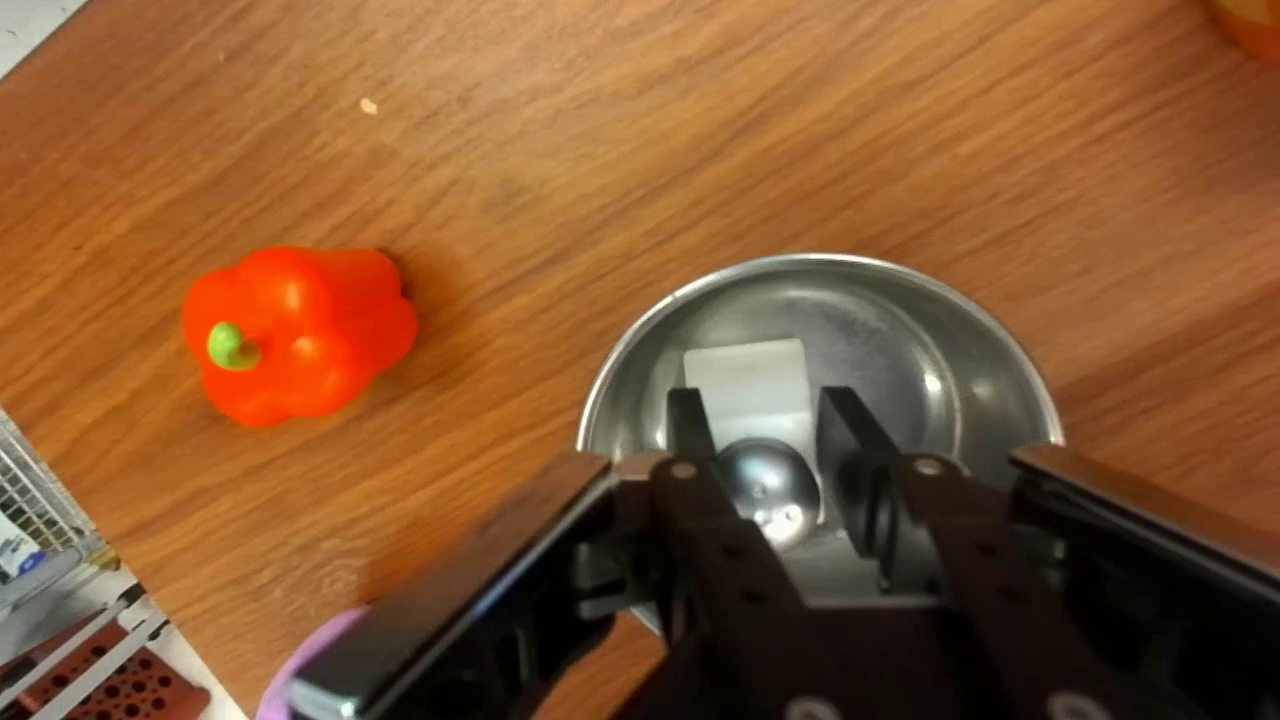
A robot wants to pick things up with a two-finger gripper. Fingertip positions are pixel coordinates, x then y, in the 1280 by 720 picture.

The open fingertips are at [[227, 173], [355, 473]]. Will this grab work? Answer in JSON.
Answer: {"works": true}

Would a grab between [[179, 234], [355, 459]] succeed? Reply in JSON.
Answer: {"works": true}

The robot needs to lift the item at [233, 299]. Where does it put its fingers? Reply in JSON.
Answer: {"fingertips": [[181, 398], [400, 263]]}

